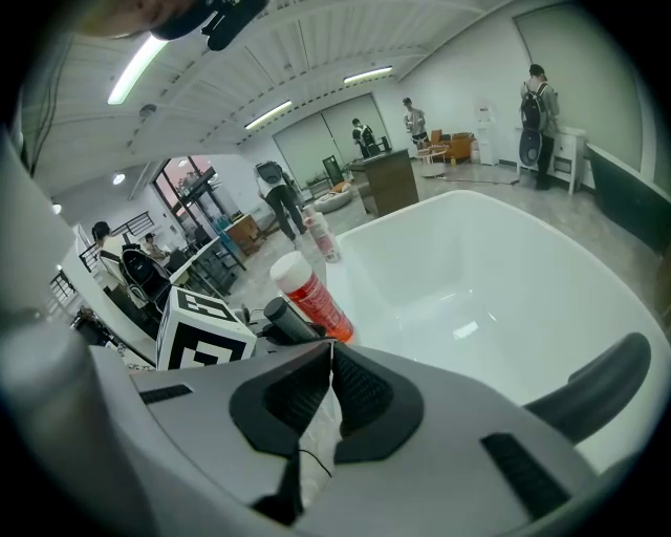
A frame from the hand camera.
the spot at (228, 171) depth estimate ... 4.6 meters
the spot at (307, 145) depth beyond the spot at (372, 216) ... 2.3 meters
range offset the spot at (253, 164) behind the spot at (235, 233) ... 1.4 meters
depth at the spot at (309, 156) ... 4.7 meters
